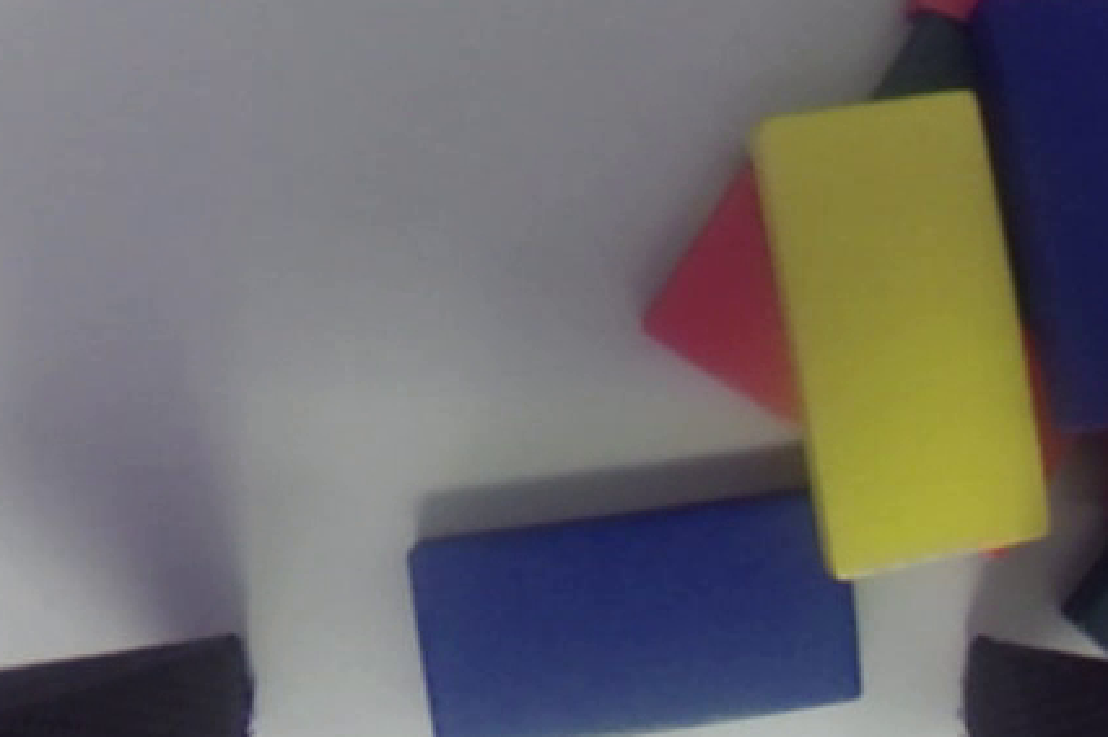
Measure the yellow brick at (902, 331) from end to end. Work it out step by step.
True size ≈ 4.2 cm
Edges: (862, 104), (942, 557)
Size in the image = √((942 − 862)² + (557 − 104)²) = 460 px
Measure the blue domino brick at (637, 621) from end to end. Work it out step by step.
True size ≈ 4.1 cm
Edges: (422, 649), (852, 594)
Size in the image = √((852 − 422)² + (649 − 594)²) = 434 px
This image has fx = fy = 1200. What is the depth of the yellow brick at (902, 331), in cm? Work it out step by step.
Depth = focal length × true size ÷ size in the image = 1200 × 4.2 ÷ 460 = 11.0 cm
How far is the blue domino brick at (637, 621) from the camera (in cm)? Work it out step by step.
Depth = focal length × true size ÷ size in the image = 1200 × 4.1 ÷ 434 = 11.3 cm
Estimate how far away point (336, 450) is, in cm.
11.5
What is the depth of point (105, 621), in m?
0.115
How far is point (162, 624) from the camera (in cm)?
11.5
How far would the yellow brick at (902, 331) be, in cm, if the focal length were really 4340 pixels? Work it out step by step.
Depth = focal length × true size ÷ size in the image = 4340 × 4.2 ÷ 460 = 39.6 cm
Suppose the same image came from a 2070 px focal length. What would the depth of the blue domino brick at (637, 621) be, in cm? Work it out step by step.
Depth = focal length × true size ÷ size in the image = 2070 × 4.1 ÷ 434 = 19.6 cm
